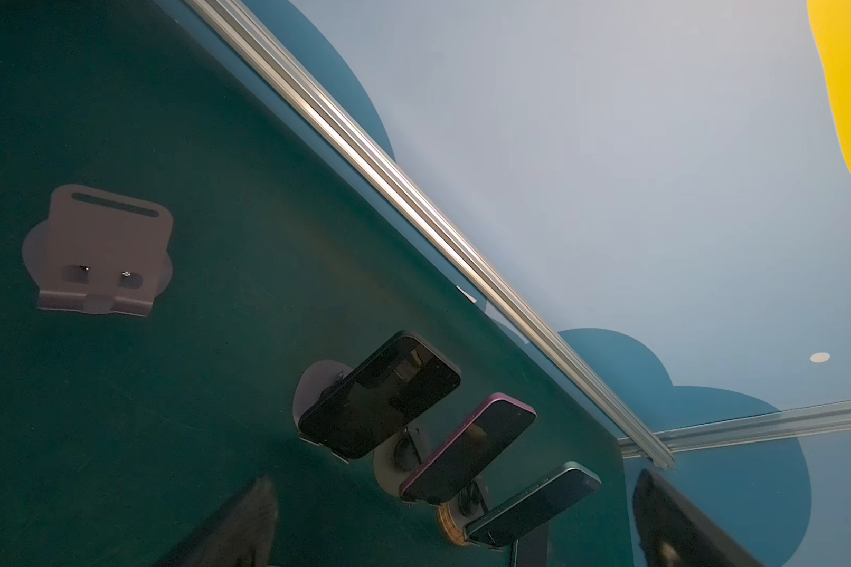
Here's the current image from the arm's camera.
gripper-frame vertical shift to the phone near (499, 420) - Down 16.5 centimeters.
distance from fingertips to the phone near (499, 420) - 24.9 centimeters.
